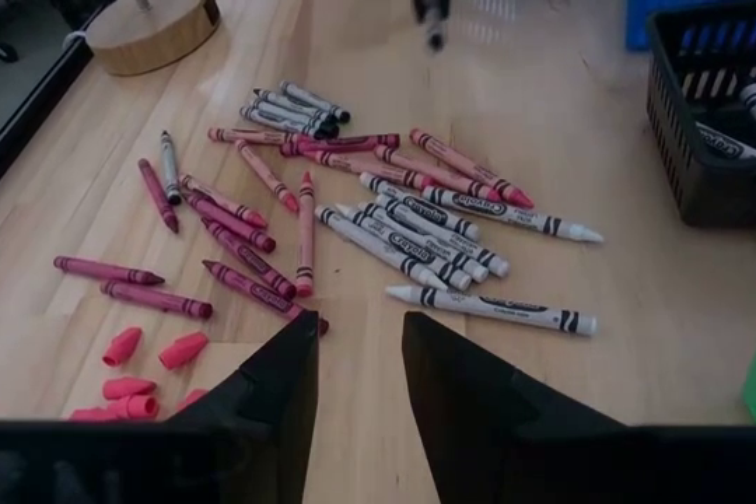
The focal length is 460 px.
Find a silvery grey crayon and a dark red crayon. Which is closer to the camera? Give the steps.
Silvery grey crayon: pixel (567, 321), depth ≈ 19.5 cm
Dark red crayon: pixel (144, 296), depth ≈ 26.2 cm
Comparison: 19.5 < 26.2
Closer: silvery grey crayon
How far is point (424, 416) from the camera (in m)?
0.089
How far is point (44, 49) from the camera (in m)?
2.733
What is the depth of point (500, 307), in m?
0.205
